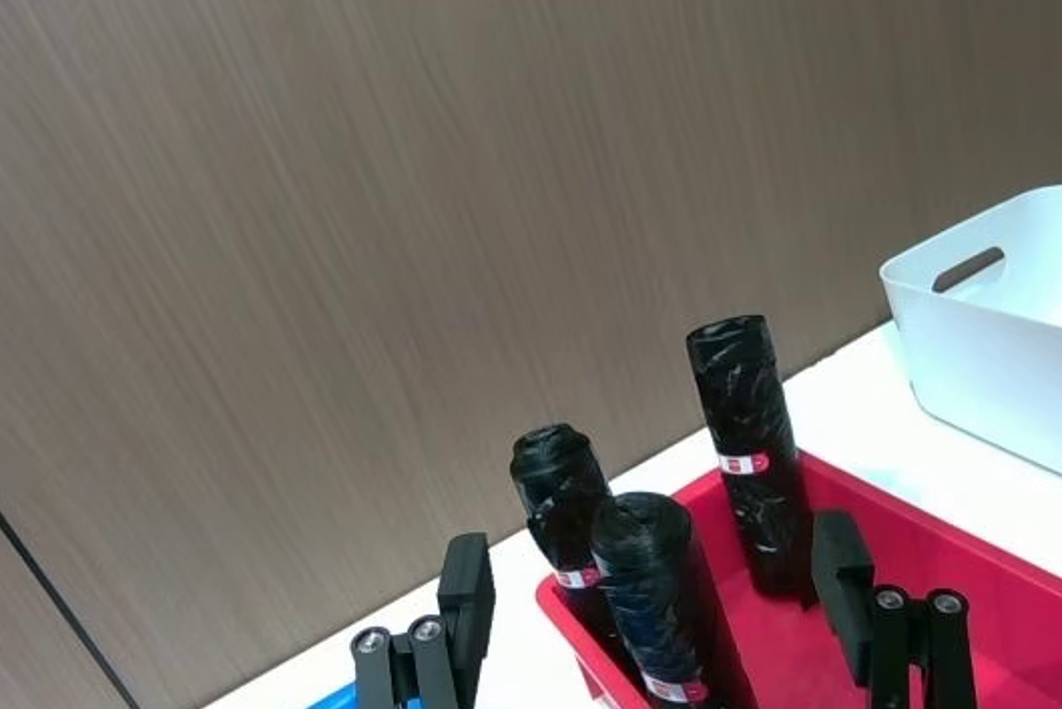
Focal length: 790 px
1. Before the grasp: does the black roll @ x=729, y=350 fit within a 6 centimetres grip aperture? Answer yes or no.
Yes.
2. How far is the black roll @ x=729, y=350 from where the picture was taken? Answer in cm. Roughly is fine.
42 centimetres.
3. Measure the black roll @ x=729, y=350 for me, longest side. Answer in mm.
163 millimetres.
